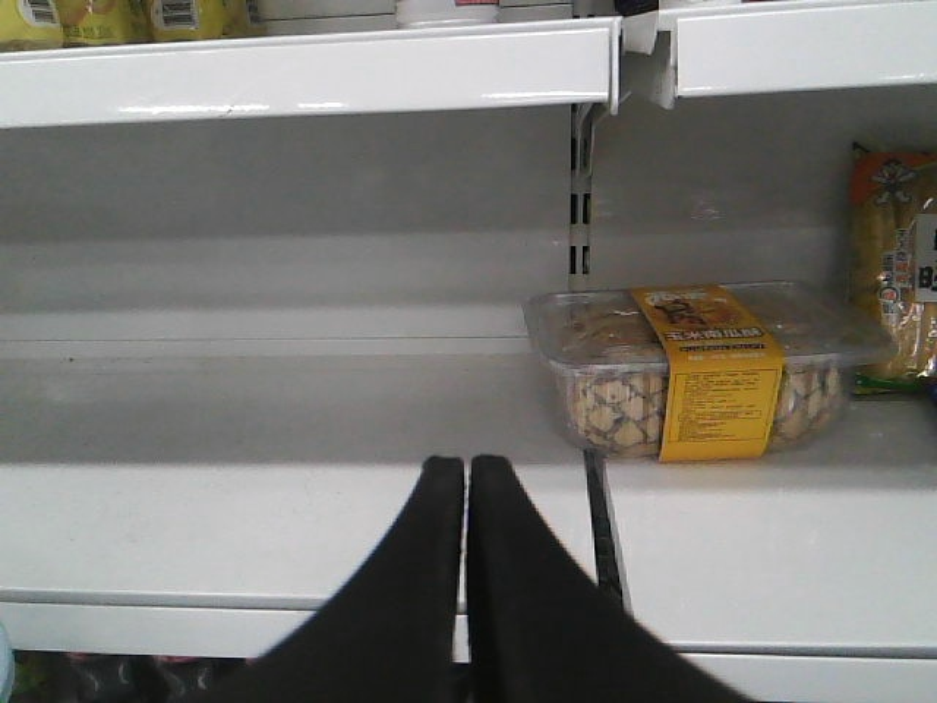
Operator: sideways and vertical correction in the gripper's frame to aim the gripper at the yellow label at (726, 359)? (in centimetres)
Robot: right: 17.1 cm and down: 11.7 cm
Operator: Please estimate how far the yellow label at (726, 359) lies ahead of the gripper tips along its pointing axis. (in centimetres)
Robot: 33.4 cm
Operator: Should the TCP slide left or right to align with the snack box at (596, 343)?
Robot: right
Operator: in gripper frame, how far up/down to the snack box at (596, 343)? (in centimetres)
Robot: down: 12.4 cm
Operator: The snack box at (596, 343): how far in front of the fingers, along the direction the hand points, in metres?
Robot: 0.378 m
